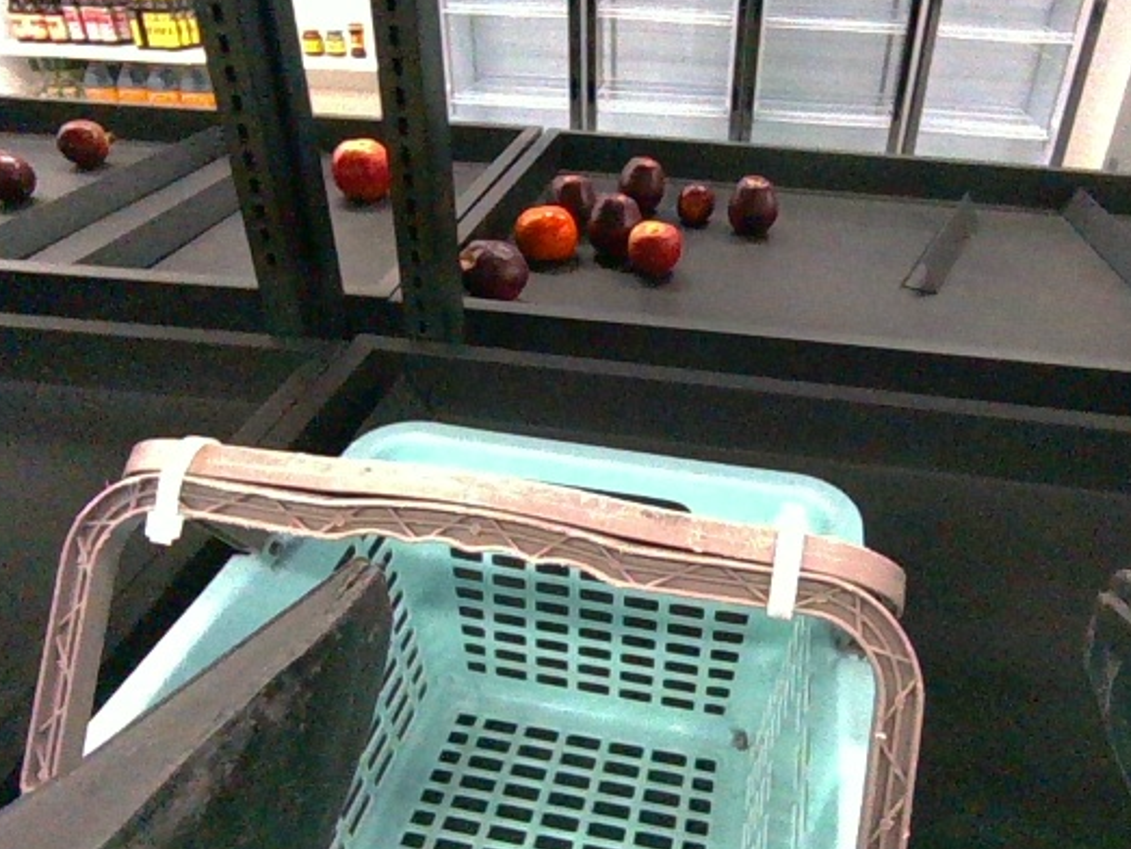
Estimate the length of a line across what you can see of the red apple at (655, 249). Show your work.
Actual span ≈ 7.7 cm
Edges: (655, 221), (655, 278)
Span in pixels = 278 − 221 = 57 px
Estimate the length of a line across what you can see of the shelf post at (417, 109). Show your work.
Actual span ≈ 5.2 cm
Edges: (383, 112), (444, 107)
Span in pixels = √((444 − 383)² + (112 − 107)²) = 61 px
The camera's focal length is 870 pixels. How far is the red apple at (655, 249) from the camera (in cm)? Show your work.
Depth = focal length × actual span ÷ span in pixels = 870 × 7.7 ÷ 57 = 117.5 cm
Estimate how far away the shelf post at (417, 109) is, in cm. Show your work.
Depth = focal length × actual span ÷ span in pixels = 870 × 5.2 ÷ 61 = 74.2 cm
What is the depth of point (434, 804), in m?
0.502
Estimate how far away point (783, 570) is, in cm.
26.1
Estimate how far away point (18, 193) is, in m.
1.372
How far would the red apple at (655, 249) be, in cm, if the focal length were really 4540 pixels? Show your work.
Depth = focal length × actual span ÷ span in pixels = 4540 × 7.7 ÷ 57 = 613.3 cm
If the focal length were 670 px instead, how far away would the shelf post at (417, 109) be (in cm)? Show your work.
Depth = focal length × actual span ÷ span in pixels = 670 × 5.2 ÷ 61 = 57.1 cm
